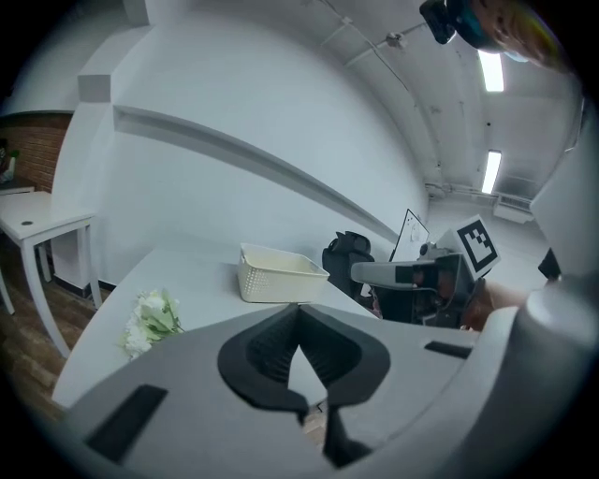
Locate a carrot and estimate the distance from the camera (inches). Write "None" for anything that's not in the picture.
None
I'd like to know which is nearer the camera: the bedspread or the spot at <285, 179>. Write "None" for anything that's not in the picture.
None
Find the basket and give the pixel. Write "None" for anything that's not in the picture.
<278, 271>
